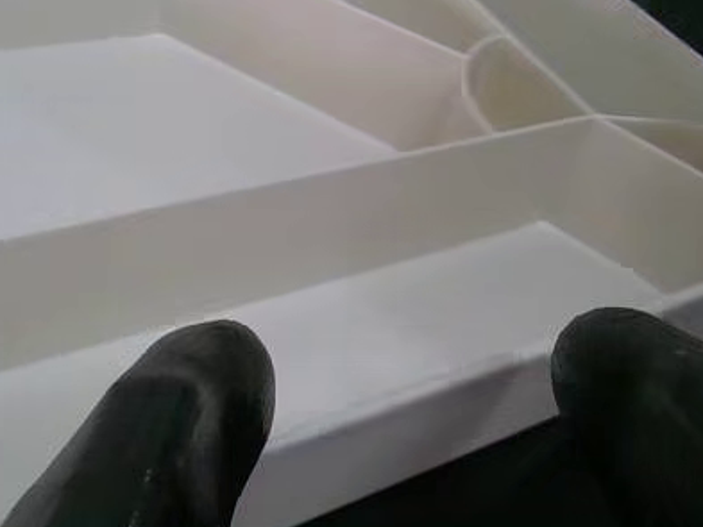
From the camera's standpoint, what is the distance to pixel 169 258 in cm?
15.5

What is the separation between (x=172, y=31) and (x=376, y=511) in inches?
7.38

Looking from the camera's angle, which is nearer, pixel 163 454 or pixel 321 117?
pixel 163 454

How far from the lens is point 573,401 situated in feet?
0.319

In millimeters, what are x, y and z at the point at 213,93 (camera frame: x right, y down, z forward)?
(-45, -56, 240)

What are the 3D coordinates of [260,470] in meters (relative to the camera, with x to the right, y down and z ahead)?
(-0.013, 0.029, 0.100)

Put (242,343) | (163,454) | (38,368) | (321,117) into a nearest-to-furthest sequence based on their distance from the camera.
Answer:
(163,454) → (242,343) → (38,368) → (321,117)

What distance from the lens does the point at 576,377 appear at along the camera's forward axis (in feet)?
0.313

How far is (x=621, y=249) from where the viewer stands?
8.66 inches

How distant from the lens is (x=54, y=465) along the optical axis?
0.216ft

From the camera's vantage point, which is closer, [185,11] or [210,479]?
[210,479]

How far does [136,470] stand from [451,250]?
15.5 cm

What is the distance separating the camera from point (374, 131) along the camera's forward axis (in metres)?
0.237

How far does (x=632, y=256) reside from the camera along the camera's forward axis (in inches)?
8.46

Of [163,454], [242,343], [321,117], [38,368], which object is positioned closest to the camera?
[163,454]

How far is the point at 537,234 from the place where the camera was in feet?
0.715

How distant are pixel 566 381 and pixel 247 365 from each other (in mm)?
44

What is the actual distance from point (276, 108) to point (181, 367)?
0.174 meters

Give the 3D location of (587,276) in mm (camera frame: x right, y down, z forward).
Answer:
(67, 4, 206)

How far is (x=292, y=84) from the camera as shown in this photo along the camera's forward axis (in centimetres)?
24.8

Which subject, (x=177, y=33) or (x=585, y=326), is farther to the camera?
(x=177, y=33)
